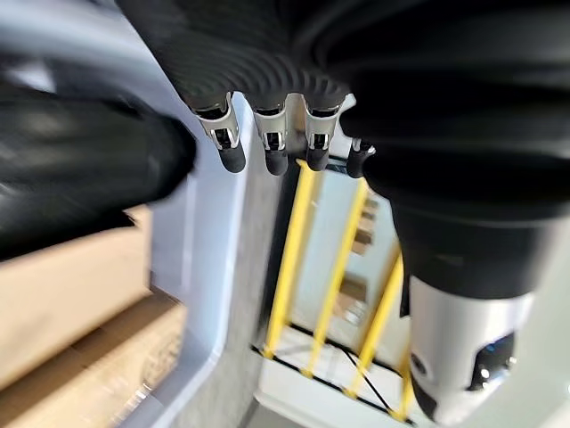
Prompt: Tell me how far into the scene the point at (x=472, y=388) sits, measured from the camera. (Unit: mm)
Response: 69 millimeters

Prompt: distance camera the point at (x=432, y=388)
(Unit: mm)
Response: 74 millimeters

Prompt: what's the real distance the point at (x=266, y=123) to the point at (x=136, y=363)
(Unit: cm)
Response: 40 centimeters

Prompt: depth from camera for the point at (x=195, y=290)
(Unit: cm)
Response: 47 centimeters

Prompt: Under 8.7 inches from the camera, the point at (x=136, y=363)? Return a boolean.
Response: false

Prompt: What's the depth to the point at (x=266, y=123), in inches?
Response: 6 inches

